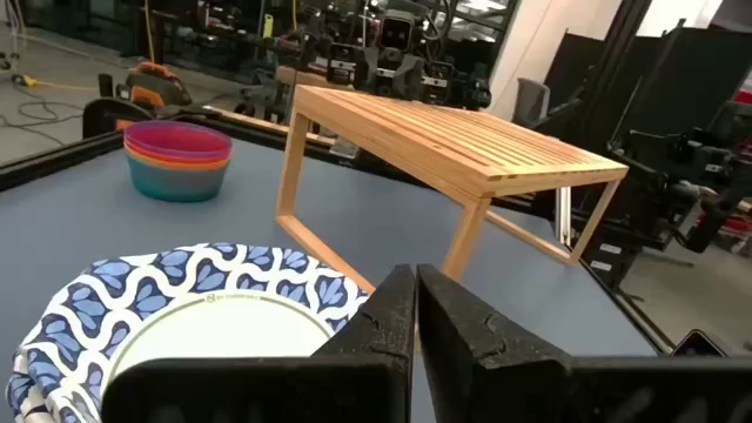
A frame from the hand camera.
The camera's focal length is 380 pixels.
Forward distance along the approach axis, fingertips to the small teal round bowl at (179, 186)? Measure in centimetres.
33.6
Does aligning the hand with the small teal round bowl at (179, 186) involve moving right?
No.
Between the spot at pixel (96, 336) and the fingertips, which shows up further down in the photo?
The spot at pixel (96, 336).
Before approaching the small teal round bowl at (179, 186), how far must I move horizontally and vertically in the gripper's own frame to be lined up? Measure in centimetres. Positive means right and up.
-24.9, -6.5
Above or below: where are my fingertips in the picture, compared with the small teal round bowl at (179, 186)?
Below.
